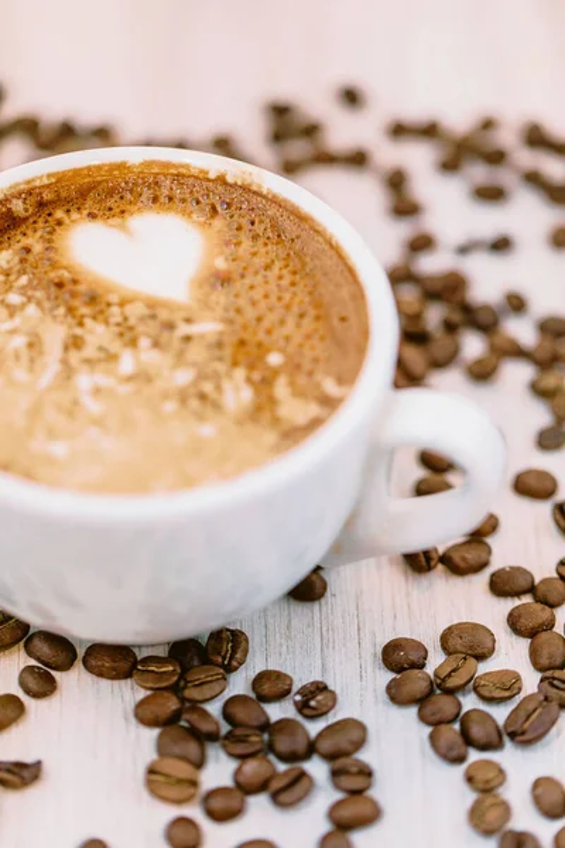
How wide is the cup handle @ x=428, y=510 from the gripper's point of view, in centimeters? 2.6 cm.
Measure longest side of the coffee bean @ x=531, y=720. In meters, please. 0.012 m.
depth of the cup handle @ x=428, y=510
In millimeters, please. 367 mm.
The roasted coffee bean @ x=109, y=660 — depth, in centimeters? 37.6 cm.
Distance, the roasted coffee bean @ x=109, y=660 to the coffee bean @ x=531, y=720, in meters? 0.088 m.
